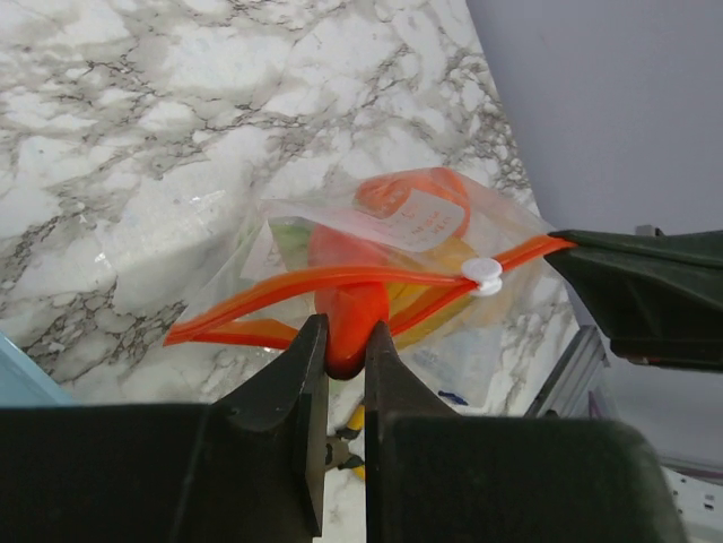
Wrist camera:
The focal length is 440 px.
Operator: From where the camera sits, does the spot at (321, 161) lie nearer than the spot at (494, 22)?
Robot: Yes
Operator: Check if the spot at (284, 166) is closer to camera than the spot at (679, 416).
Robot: Yes
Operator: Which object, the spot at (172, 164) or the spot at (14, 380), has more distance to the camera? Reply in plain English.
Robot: Between the spot at (172, 164) and the spot at (14, 380), the more distant from the lens is the spot at (172, 164).
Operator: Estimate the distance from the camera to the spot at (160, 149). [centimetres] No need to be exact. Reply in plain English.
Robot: From the lens, the spot at (160, 149) is about 34 cm away.
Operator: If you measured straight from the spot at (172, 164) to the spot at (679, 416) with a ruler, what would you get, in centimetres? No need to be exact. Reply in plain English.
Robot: Going straight from the spot at (172, 164) to the spot at (679, 416) covers 88 cm.
